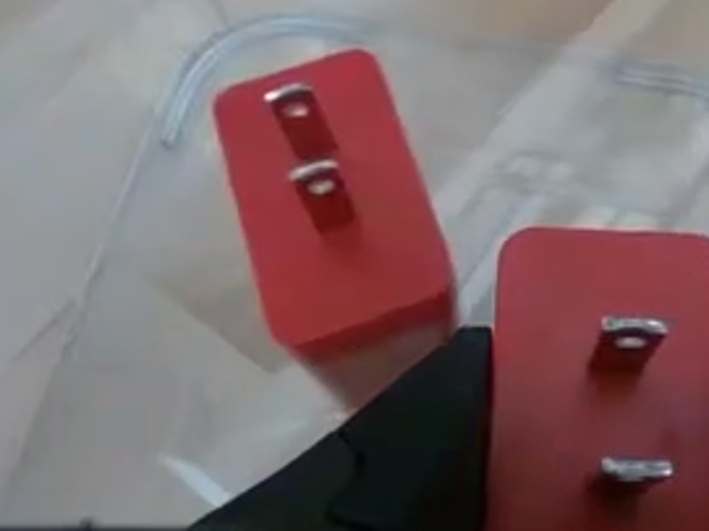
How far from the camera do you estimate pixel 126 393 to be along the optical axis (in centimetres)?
18.7

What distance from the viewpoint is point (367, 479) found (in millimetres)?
68

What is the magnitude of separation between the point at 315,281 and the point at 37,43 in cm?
13.8

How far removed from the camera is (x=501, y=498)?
0.290 ft

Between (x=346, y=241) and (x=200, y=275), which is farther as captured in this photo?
(x=200, y=275)

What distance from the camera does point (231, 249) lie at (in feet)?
0.640

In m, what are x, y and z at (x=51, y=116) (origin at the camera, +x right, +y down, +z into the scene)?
(-0.071, -0.036, 0.217)

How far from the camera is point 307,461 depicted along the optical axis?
0.072 meters

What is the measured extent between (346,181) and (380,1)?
0.335 feet

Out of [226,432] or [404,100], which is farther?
[404,100]

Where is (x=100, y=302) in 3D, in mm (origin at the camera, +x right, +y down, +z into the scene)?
(-53, 8, 196)

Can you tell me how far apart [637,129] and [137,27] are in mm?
127

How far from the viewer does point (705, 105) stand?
0.615 ft

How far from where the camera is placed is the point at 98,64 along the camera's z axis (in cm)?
22.1

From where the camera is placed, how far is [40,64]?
224 millimetres

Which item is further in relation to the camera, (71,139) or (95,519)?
(71,139)

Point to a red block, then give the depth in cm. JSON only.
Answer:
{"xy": [616, 432], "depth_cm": 8.9}

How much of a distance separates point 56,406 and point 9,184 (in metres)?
0.056
